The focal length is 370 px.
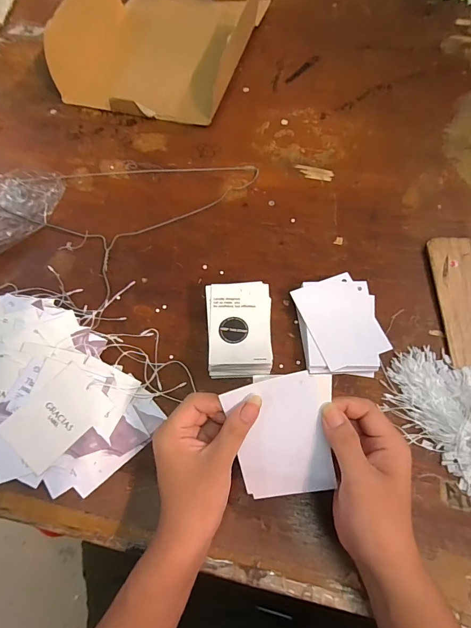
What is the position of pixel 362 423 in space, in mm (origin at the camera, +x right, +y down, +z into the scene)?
(100, 86, 286)

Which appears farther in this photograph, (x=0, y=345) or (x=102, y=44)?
(x=102, y=44)

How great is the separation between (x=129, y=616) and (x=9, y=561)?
3.064 feet

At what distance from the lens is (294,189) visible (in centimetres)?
50.1

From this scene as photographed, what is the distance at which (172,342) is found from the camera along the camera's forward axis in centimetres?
40.6

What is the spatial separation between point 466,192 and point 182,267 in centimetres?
38.1

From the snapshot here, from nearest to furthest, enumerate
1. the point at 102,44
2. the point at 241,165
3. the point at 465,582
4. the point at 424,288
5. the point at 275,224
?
the point at 465,582 < the point at 424,288 < the point at 275,224 < the point at 241,165 < the point at 102,44

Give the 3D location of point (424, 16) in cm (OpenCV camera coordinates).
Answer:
(32.4, -51.0, 65.4)

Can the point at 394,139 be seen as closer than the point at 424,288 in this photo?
No

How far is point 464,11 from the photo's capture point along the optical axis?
2.146 feet

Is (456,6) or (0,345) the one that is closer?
(0,345)

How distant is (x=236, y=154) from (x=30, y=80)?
1.273ft

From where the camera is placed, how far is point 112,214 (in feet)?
1.617

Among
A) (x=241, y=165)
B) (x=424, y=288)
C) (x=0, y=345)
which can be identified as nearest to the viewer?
(x=0, y=345)

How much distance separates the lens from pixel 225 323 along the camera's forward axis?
0.372 meters

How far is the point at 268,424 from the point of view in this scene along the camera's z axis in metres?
0.292

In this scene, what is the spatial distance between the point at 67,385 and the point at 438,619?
351 millimetres

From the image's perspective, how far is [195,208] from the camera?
49.2cm

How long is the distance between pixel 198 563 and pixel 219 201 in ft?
1.336

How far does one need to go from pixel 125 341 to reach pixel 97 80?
1.492 feet

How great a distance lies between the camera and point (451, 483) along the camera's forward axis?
32.9 cm

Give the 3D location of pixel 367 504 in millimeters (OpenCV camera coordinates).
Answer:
(91, 131, 247)

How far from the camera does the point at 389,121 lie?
55.4 centimetres
